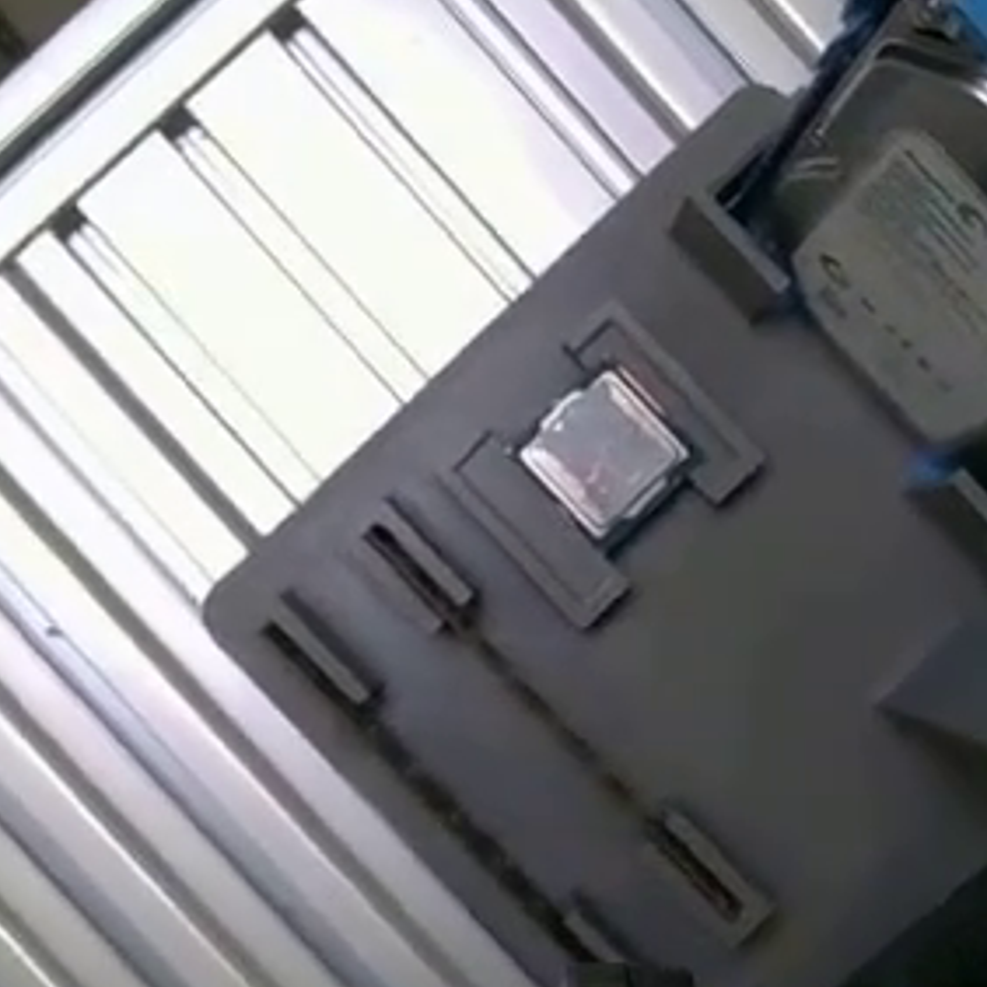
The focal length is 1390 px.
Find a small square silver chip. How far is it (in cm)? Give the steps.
Position in the image: (607, 453)
Endpoints: (558, 405), (652, 499)
Apparent size = sqrt((652 - 558)^2 + (499 - 405)^2) = 133 px
Real size ≈ 3.4 cm
Depth = focal length * real size / apparent size = 1390 * 3.4 / 133 = 35.5 cm
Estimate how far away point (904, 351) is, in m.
0.318
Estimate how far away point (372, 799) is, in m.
0.366
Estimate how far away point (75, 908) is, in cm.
37.7
